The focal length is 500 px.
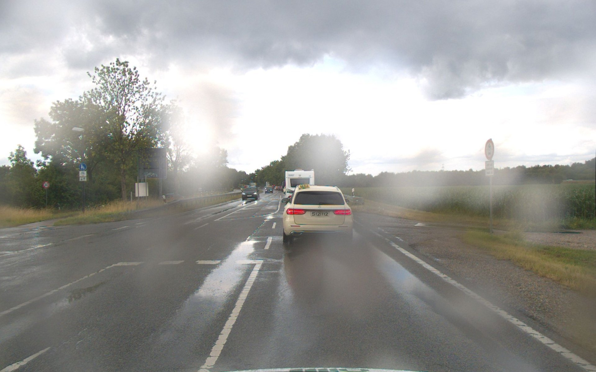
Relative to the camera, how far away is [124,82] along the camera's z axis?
42.5 metres

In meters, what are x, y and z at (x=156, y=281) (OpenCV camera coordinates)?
(-2.35, 1.51, 8.03)

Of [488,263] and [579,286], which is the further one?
[488,263]

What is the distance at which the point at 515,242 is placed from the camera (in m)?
14.8

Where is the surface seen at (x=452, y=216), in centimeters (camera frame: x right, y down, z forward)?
(876, 188, 2936)

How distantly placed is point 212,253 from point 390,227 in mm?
8747

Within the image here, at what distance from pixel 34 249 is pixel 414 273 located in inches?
432

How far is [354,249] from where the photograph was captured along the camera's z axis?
12.0m

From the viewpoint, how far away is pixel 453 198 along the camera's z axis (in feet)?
113

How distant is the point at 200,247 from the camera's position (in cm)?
1261

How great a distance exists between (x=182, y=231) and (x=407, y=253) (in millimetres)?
8960

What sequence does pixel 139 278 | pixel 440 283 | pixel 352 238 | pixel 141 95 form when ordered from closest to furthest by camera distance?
pixel 440 283
pixel 139 278
pixel 352 238
pixel 141 95

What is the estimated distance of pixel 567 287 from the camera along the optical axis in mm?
8208

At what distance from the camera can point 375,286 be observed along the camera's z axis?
7.48m

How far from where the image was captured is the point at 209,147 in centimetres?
5936

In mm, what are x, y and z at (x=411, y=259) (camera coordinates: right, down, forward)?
(2227, 1501, 10322)

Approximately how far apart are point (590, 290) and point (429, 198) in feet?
107

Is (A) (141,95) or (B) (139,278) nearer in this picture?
(B) (139,278)

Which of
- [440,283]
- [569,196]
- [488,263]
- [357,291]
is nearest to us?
[357,291]

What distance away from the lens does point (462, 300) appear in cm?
678

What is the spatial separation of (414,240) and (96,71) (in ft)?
120

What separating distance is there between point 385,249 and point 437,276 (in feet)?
11.8

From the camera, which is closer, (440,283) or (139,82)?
(440,283)
